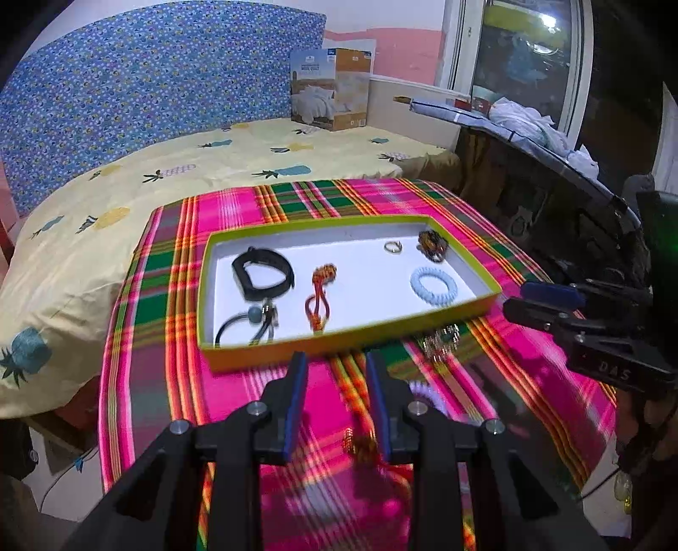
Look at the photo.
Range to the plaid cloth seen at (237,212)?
Looks like 35.0 cm.
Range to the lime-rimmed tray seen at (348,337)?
Looks like 18.7 cm.
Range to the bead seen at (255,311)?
Looks like 20.7 cm.
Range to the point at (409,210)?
Looks like 40.5 cm.
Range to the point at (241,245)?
Looks like 27.1 cm.
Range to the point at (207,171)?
Looks like 69.1 cm.
